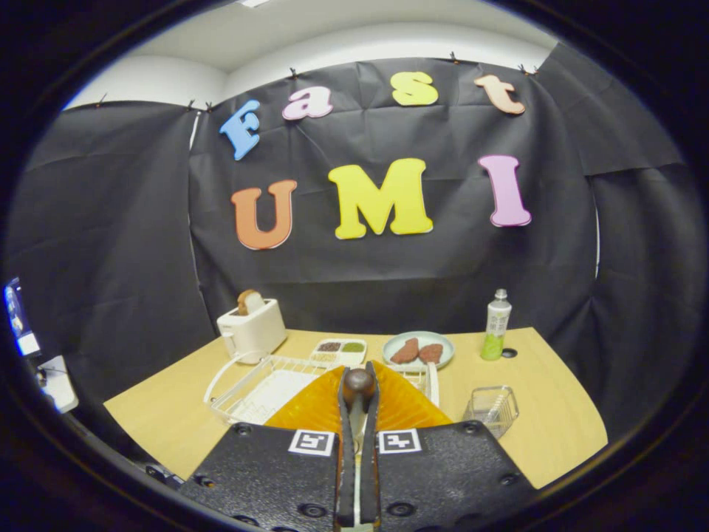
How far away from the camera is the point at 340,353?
647 millimetres

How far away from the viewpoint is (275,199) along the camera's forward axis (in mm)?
891

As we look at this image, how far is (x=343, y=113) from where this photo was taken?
2.546ft

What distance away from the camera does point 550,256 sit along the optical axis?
677mm

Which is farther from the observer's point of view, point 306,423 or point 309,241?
point 309,241

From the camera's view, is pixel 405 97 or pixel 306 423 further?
pixel 405 97

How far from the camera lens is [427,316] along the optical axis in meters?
0.835

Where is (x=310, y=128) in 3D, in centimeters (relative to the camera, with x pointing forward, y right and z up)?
(81.0, -18.3, 64.6)

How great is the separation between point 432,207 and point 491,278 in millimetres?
363

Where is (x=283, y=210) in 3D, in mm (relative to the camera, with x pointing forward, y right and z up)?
(891, -279, 250)

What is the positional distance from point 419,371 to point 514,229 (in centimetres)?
65.2

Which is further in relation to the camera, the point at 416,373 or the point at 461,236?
the point at 461,236

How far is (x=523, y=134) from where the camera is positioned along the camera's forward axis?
0.607 metres

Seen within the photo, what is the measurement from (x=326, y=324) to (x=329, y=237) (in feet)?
1.283

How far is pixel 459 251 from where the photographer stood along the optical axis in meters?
0.778

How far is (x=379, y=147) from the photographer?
0.784 m

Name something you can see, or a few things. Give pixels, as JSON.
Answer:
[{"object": "orange plate", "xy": [396, 406]}, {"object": "clear basket", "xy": [490, 408]}, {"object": "spoon", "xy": [358, 383]}, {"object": "wire dish rack", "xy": [264, 383]}]

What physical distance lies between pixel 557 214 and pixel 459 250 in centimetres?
47.0
